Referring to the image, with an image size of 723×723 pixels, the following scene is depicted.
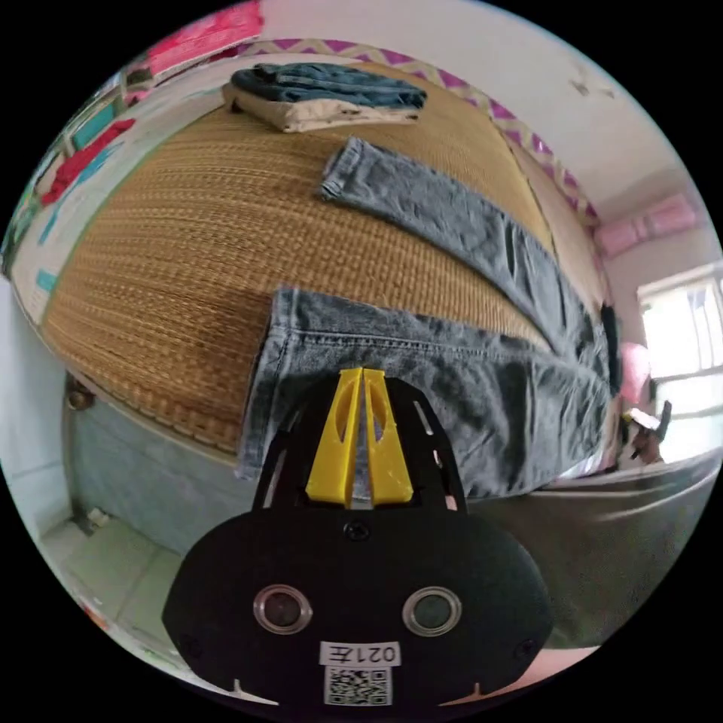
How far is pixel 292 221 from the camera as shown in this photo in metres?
0.215

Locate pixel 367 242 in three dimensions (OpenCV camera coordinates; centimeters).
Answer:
(0.5, -15.7, 24.1)

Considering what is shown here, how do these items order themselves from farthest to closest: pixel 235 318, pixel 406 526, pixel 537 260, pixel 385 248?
pixel 537 260
pixel 385 248
pixel 235 318
pixel 406 526

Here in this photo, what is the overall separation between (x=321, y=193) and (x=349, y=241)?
85 mm

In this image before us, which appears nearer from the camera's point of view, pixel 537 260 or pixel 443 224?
pixel 443 224

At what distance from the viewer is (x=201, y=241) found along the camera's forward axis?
178 mm

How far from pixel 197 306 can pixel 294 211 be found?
0.163m

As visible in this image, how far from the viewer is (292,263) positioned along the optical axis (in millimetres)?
210

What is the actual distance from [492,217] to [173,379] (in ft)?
1.904

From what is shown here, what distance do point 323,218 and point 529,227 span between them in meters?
0.571

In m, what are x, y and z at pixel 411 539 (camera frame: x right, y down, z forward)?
(0.013, 0.045, 0.044)

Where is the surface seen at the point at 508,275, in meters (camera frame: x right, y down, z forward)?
(0.267, -0.169, 0.314)

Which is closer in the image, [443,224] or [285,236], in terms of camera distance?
[285,236]

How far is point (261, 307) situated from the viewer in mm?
195

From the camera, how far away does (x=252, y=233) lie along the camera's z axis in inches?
7.83

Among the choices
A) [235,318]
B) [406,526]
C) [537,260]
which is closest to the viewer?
[406,526]

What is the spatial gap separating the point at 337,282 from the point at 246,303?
0.099 metres

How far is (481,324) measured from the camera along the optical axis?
0.918ft

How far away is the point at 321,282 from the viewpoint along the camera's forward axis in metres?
0.217

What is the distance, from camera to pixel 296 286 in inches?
8.22

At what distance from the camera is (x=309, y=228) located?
220 millimetres

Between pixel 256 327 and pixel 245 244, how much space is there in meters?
0.105

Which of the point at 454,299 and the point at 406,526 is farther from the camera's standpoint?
the point at 454,299
